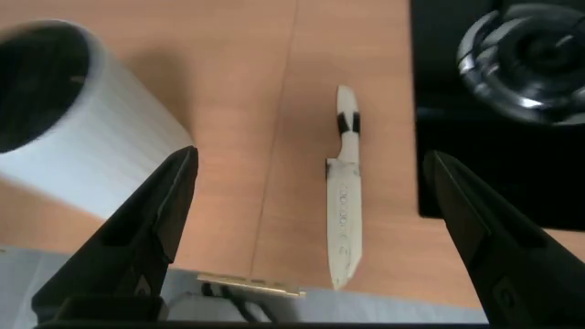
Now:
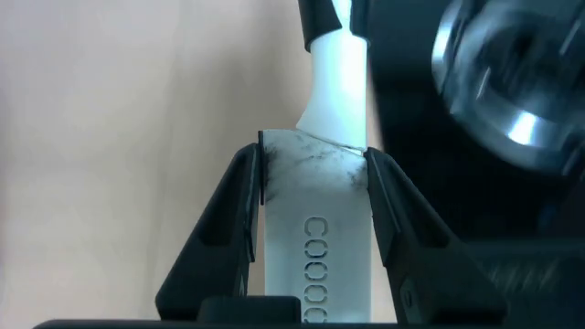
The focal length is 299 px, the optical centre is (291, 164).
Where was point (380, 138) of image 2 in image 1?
[415, 92]
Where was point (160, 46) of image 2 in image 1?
[274, 30]
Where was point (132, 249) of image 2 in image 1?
[257, 142]
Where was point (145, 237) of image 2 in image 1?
[264, 137]
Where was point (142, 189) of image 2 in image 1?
[262, 112]
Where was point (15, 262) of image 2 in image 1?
[197, 143]
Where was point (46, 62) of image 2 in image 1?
[206, 39]
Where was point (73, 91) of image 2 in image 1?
[222, 56]
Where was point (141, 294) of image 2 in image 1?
[261, 165]
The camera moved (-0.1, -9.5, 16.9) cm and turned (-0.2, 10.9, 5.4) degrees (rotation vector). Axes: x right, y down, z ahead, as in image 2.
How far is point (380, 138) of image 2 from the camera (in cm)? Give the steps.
Match in image 1: (415, 92)
Lens distortion: small
Without the rotation = (415, 92) rotated by (0.2, -10.9, -5.4) degrees = (346, 87)
Parallax in y = 87 − 138 = -51 px
Pixels from centre = 87 − 164 = -77 px
Depth = (focal length × move down − pixels from centre × move ahead) ÷ parallax = (299 × (-9.5) − (-77) × 16.9) ÷ (-51) = (-2840.5 − (-1301.3)) ÷ (-51) = -1539.2 ÷ (-51) = 30.2 cm
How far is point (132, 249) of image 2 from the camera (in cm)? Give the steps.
Match in image 1: (257, 142)
Lens distortion: small
Without the rotation = (257, 142) rotated by (0.2, -10.9, -5.4) degrees = (195, 146)
Parallax in y = 146 − 249 = -103 px
Pixels from centre = 146 − 164 = -18 px
Depth = (focal length × move down − pixels from centre × move ahead) ÷ parallax = (299 × (-9.5) − (-18) × 16.9) ÷ (-103) = (-2840.5 − (-304.2)) ÷ (-103) = -2536.3 ÷ (-103) = 24.6 cm
